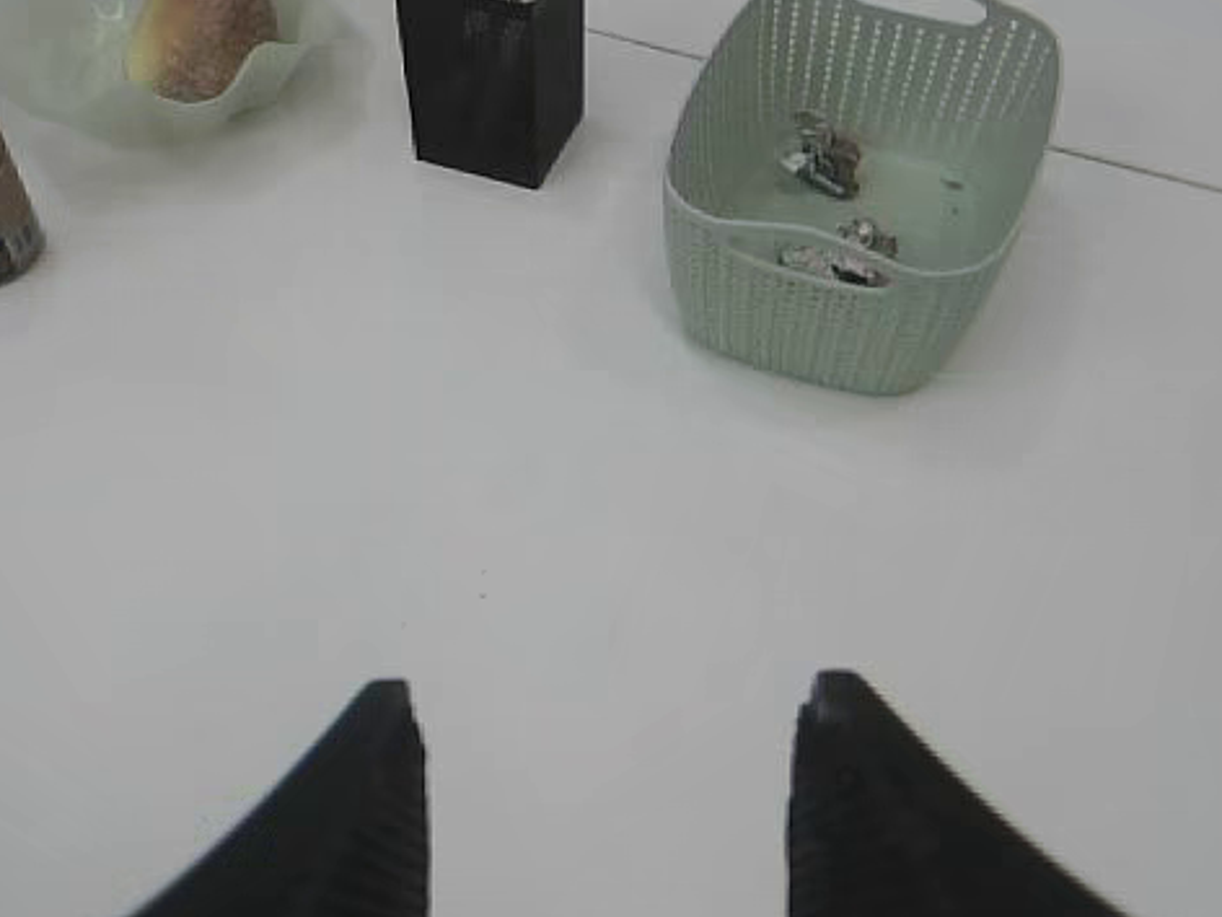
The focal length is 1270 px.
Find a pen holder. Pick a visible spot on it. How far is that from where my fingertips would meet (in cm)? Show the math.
Where the fingertips would meet: at (601, 710), depth ≈ 12.1 cm
Pen holder: at (495, 60), depth ≈ 61.2 cm
Ahead = object depth - fingertip depth = 61.2 - 12.1 = 49.1 cm
Right of the fingertips ≈ -5.6 cm
Down from the fingertips ≈ -21.0 cm
Distance = sqrt(ahead^2 + right^2 + down^2) = sqrt(49.1^2 + (-5.6)^2 + (-21.0)^2) = 53.7 cm
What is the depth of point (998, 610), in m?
0.51
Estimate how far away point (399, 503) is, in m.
0.54
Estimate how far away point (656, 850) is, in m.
0.44
